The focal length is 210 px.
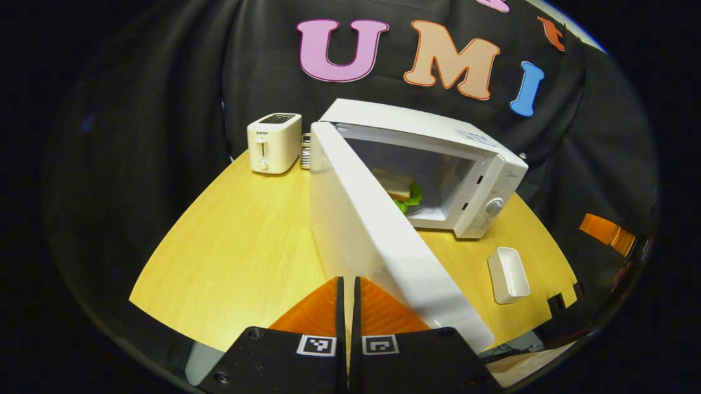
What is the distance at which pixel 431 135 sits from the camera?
1.034 feet

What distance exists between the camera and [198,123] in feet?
1.888

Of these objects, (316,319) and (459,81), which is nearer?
(316,319)

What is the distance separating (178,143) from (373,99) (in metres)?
0.728

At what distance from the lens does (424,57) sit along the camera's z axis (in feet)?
1.696

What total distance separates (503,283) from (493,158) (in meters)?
0.289

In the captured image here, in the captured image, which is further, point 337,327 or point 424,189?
point 424,189

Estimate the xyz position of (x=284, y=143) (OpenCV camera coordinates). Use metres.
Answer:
(-0.196, -0.177, 0.570)

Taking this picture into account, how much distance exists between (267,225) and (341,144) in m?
0.290

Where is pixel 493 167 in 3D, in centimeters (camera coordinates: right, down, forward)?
(27.7, -6.2, 32.7)

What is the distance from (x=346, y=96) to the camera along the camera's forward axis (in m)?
0.676

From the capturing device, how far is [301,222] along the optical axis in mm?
464

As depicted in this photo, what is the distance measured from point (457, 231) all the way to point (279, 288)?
1.345 ft

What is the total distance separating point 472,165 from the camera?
0.353 m

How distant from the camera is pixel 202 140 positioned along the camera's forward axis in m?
0.628

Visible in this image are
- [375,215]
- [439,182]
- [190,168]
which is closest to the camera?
[375,215]

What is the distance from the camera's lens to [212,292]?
266mm

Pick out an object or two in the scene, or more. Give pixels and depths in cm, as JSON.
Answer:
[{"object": "white tray", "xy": [509, 272], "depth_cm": 32.4}, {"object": "white microwave", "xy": [454, 151], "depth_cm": 32.6}, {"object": "wooden table", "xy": [240, 247], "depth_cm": 36.6}, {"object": "toaster", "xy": [274, 142], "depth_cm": 54.4}]
